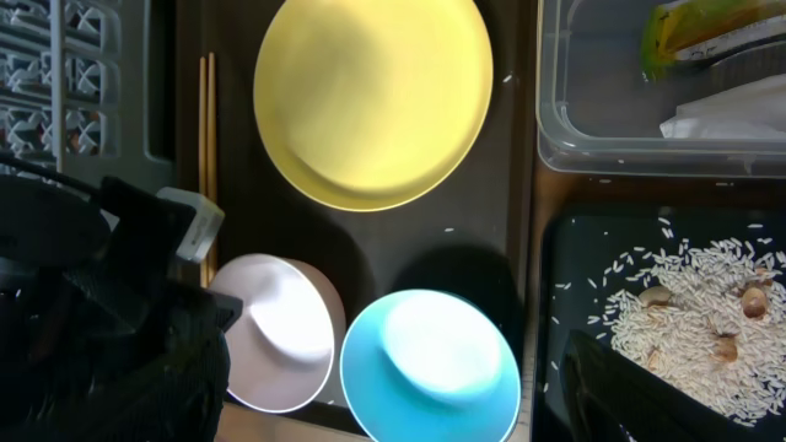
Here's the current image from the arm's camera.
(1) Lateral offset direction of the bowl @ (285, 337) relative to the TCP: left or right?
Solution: Easy: left.
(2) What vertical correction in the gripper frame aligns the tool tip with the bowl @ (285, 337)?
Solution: Shift 16.4 cm down.
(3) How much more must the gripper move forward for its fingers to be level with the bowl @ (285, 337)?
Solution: Still 19.7 cm.
